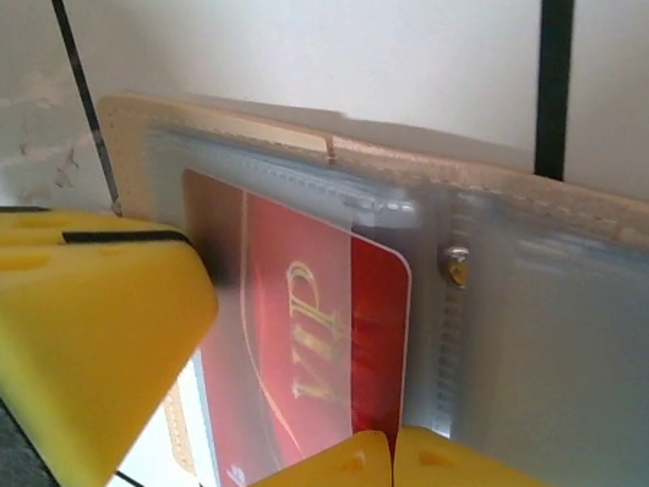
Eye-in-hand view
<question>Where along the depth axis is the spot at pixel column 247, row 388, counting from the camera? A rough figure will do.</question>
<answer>5 inches</answer>
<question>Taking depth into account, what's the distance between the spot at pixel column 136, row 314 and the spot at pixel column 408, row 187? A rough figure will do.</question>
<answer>2 inches</answer>
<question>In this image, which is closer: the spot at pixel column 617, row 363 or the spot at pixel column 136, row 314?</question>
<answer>the spot at pixel column 617, row 363</answer>
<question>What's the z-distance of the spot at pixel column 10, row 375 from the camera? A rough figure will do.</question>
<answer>3 inches</answer>
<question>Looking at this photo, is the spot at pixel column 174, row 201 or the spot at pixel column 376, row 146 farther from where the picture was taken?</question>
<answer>the spot at pixel column 174, row 201</answer>
